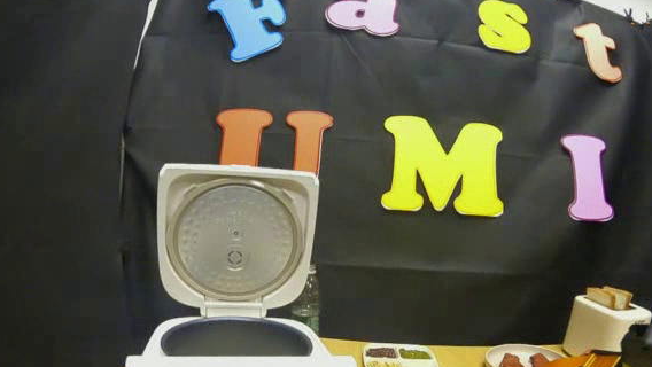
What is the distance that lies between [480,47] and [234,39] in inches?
28.68

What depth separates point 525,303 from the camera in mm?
861

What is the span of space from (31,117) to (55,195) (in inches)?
8.91

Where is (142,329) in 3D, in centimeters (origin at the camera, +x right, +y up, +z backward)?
(-52.2, -45.0, -86.3)

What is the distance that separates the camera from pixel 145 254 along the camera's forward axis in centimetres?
89.7

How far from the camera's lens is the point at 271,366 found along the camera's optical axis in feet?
0.918

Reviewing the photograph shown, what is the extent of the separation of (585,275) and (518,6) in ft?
3.271

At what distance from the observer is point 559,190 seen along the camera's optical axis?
35.14 inches

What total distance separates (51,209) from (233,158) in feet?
1.632

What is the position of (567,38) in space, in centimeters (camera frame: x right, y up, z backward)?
(78.4, 58.5, -93.0)

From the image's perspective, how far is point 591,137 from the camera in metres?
0.878

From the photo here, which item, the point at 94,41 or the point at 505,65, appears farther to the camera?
the point at 505,65

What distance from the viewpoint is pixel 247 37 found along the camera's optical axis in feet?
3.326

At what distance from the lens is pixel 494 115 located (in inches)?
37.43

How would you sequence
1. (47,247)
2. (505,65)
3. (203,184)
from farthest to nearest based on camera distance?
(505,65) > (47,247) > (203,184)

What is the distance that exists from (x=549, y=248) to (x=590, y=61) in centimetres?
70.3

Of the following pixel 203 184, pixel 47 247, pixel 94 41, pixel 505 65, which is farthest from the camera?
pixel 505 65

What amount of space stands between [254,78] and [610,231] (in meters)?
1.156

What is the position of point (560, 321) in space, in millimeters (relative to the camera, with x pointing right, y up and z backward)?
(699, -427, -843)

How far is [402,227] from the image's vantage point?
0.916 m

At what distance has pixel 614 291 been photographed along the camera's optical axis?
0.583 meters

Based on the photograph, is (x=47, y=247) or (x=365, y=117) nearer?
(x=47, y=247)

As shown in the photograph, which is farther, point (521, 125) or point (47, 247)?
point (521, 125)
